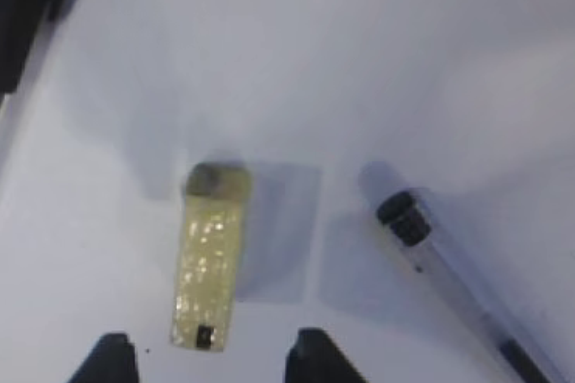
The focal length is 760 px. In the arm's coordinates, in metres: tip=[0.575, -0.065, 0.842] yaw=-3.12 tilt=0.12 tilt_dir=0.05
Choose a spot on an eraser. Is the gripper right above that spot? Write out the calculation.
Eraser: pixel (211, 255)
Where the gripper would land: (220, 272)
Offset right in the image ≈ -0.002 m
Offset up in the image ≈ 0.003 m
Image right, in the arm's axes = (cos(yaw), sin(yaw)) = (cos(-3.12), sin(-3.12)) = (-1.000, -0.022)
Image up, in the arm's axes = (-sin(yaw), cos(yaw)) = (0.022, -1.000)
Move = offset right * image right + offset up * image up = -0.002 * (-1.000, -0.022) + 0.003 * (0.022, -1.000) = (0.002, -0.003) m
New position = tip + move = (0.575, -0.065) + (0.002, -0.003) = (0.577, -0.068) m
Length of the move = sqrt(0.002^2 + (-0.003)^2) = 0.004 m
Lined up (within 0.02 m)? 0.004 < 0.02, so yes
